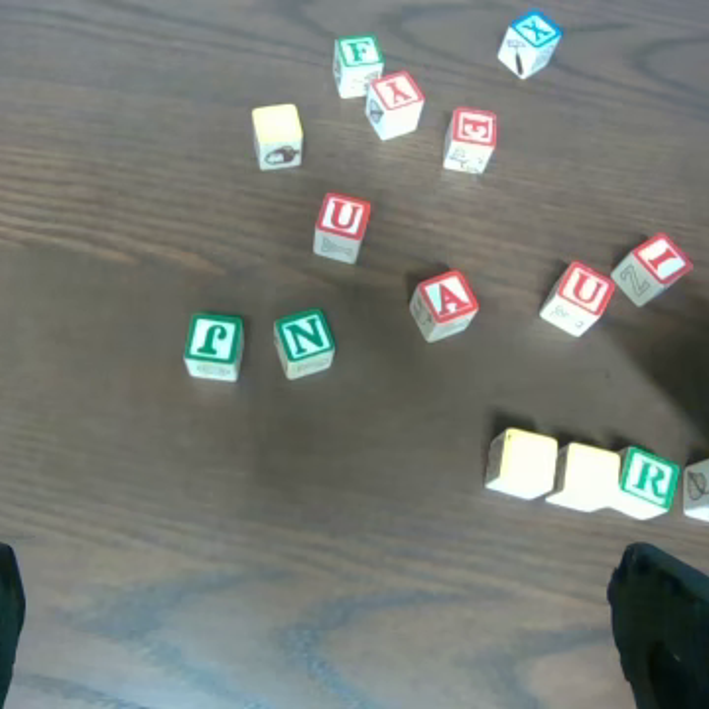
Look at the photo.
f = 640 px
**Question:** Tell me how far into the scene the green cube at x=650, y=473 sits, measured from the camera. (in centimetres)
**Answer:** 35.7 cm.

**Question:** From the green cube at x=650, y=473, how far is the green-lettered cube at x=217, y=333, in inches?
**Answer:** 10.2 in.

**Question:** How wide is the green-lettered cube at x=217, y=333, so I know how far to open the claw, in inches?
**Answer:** 1.2 in.

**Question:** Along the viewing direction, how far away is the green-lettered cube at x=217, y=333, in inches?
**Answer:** 14.8 in.

